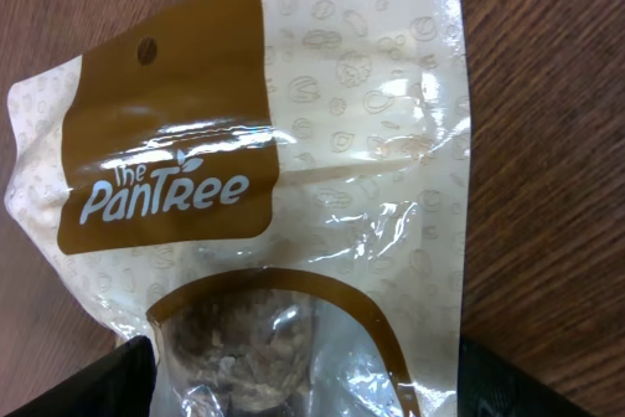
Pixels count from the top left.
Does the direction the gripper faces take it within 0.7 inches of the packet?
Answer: No
